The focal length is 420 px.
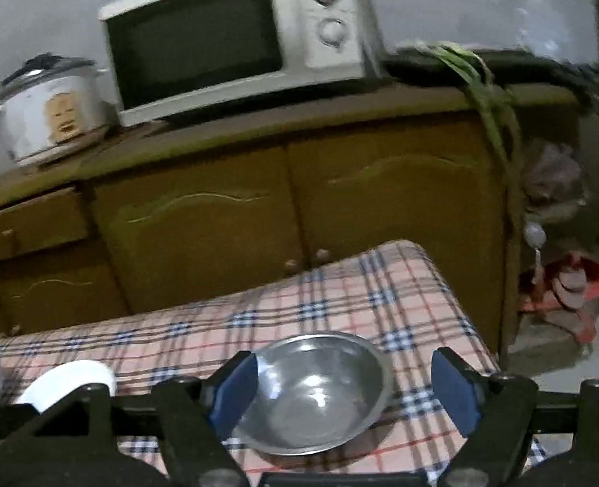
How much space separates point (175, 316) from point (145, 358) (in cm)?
10.3

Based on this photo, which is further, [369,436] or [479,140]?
[479,140]

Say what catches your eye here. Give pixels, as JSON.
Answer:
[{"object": "white plate", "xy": [69, 383]}]

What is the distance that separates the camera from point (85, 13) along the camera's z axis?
1.021m

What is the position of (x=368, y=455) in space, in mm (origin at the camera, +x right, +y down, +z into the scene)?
(61, 198, 357)

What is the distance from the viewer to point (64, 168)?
2.438 feet

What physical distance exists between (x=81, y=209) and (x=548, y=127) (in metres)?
1.127

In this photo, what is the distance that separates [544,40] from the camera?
0.800m

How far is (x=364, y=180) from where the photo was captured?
703 millimetres

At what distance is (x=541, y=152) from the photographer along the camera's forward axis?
32.11 inches

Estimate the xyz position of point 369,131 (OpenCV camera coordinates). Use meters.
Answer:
(0.112, -0.184, 0.670)

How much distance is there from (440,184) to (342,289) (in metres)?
0.259

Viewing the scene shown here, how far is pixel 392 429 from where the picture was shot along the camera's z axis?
0.376 metres

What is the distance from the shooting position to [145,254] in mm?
775

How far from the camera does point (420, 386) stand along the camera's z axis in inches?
16.37

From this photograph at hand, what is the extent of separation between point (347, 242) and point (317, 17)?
403 mm

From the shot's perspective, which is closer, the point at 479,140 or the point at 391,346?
the point at 391,346

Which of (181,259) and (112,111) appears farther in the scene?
(112,111)
